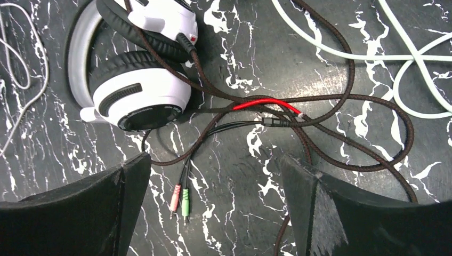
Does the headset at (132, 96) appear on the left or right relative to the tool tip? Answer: Easy: left.
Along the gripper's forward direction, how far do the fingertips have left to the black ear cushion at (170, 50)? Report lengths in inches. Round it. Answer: Close to 4 inches.
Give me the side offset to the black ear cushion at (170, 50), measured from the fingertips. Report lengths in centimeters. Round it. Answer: About 4 centimeters to the left, I think.
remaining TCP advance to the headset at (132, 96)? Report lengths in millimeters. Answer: 74 millimeters in the pointing direction.
